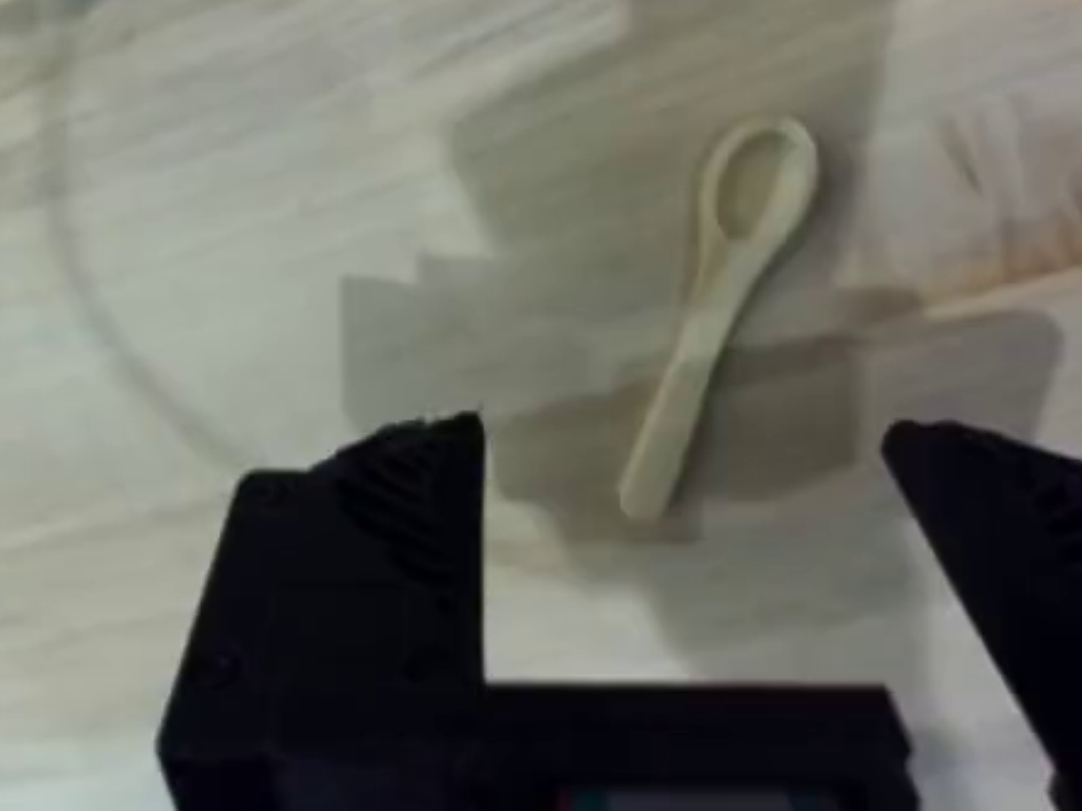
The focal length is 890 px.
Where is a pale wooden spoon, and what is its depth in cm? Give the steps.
Location: (741, 250)
Edges: (633, 445), (790, 120)
Span in the image = sqrt((790 - 633)^2 + (445 - 120)^2) = 361 px
Actual span: about 9.2 cm
Depth = focal length * actual span / span in the image = 890 * 9.2 / 361 = 22.7 cm
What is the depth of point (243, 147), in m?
0.222
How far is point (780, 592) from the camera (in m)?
0.261
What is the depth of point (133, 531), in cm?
27.1
